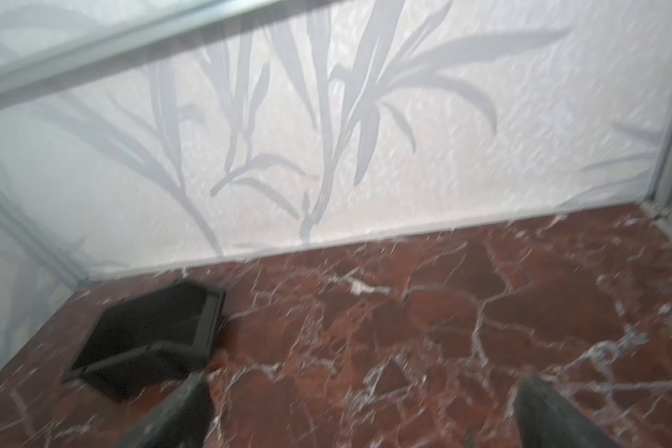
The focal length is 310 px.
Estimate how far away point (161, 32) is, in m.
0.418
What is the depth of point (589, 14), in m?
0.384
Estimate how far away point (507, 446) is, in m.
0.295
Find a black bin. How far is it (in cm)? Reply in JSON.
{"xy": [146, 322], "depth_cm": 51.6}
